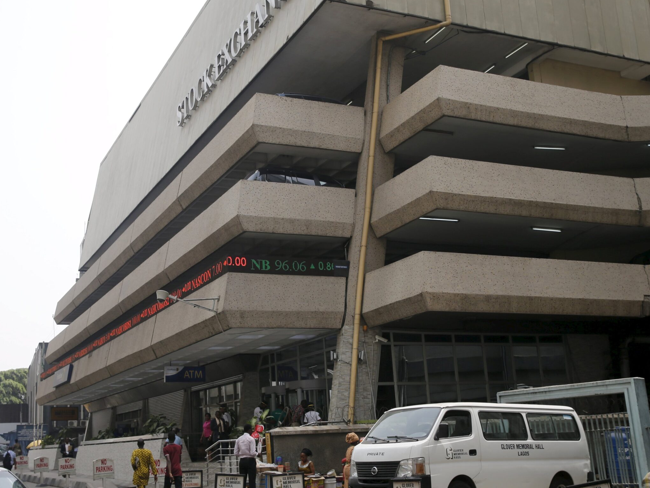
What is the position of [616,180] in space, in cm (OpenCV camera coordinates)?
(1019, -222, 2594)

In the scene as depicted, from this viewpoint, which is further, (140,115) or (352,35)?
(140,115)

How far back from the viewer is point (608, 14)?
29022mm

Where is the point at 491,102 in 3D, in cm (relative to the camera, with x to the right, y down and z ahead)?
(557, -475, 2464)

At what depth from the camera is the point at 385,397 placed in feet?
82.4

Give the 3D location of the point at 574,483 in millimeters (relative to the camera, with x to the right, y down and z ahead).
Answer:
(4816, 4619, 14340)

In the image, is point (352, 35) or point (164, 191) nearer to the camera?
point (352, 35)

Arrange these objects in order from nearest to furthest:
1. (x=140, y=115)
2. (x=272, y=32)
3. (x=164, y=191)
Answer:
(x=272, y=32), (x=164, y=191), (x=140, y=115)

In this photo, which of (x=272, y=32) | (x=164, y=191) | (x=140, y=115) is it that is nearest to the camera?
(x=272, y=32)

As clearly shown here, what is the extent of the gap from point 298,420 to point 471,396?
7498mm

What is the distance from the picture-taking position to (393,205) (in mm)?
24522

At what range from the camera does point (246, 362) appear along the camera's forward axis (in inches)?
1215

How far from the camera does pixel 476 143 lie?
89.4 ft

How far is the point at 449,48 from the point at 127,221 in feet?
87.0

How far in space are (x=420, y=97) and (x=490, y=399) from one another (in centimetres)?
1151

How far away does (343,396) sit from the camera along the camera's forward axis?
23.6m

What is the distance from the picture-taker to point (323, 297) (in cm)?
2517

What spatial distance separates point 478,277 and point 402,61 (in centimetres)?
885

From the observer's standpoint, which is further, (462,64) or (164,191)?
(164,191)

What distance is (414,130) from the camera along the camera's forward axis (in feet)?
81.6

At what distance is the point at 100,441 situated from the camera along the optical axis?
3283 cm

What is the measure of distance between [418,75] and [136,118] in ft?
82.4

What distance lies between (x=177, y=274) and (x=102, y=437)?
14546 mm
